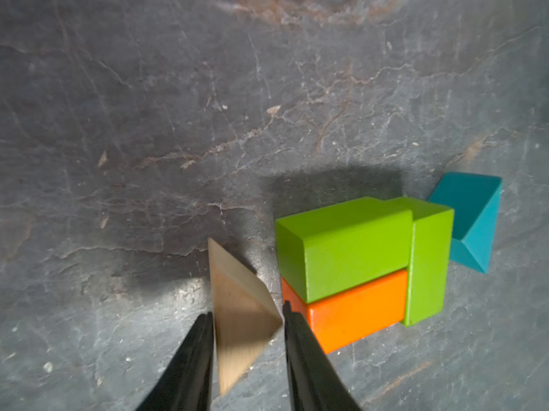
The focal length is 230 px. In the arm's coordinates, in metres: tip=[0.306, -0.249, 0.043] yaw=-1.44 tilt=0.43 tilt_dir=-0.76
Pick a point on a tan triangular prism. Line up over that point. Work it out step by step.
Tan triangular prism: at (248, 319)
Where the gripper would land: (245, 329)
Offset right in the image ≈ 0.001 m
Offset up in the image ≈ 0.004 m
Image right, in the arm's axes = (cos(yaw), sin(yaw)) = (cos(-1.44), sin(-1.44)) = (0.130, -0.991)
Image up, in the arm's axes = (-sin(yaw), cos(yaw)) = (0.991, 0.130)
Move = offset right × image right + offset up × image up = 0.001 × (0.130, -0.991) + 0.004 × (0.991, 0.130) = (0.004, 0.000) m
Target = tip + move = (0.306, -0.249) + (0.004, 0.000) = (0.310, -0.249) m
Distance to move = √(0.004² + 0.000²) = 0.004 m
Lined up to begin with (within 0.02 m)? 0.004 < 0.02, so yes
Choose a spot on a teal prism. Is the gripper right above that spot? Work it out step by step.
Teal prism: at (470, 193)
Where the gripper would land: (245, 329)
Offset right in the image ≈ 0.146 m
Offset up in the image ≈ 0.043 m
Image right, in the arm's axes = (cos(yaw), sin(yaw)) = (cos(-1.44), sin(-1.44)) = (0.130, -0.991)
Image up, in the arm's axes = (-sin(yaw), cos(yaw)) = (0.991, 0.130)
Move = offset right × image right + offset up × image up = 0.146 × (0.130, -0.991) + 0.043 × (0.991, 0.130) = (0.062, -0.139) m
Target = tip + move = (0.306, -0.249) + (0.062, -0.139) = (0.368, -0.388) m
Distance to move = √(0.062² + (-0.139)²) = 0.152 m
Lined up (within 0.02 m)? 0.152 ≥ 0.02, so no
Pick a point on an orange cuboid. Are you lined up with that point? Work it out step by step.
Orange cuboid: at (344, 317)
Where the gripper would land: (245, 329)
Offset right in the image ≈ 0.050 m
Offset up in the image ≈ -0.007 m (measured in the arm's xy plane; from this camera angle, the point appears above the landing spot)
Image right, in the arm's axes = (cos(yaw), sin(yaw)) = (cos(-1.44), sin(-1.44)) = (0.130, -0.991)
Image up, in the arm's axes = (-sin(yaw), cos(yaw)) = (0.991, 0.130)
Move = offset right × image right + offset up × image up = 0.050 × (0.130, -0.991) + (-0.007) × (0.991, 0.130) = (0.000, -0.050) m
Target = tip + move = (0.306, -0.249) + (0.000, -0.050) = (0.306, -0.299) m
Distance to move = √(0.000² + (-0.050)²) = 0.050 m
Lined up (within 0.02 m)? 0.050 ≥ 0.02, so no
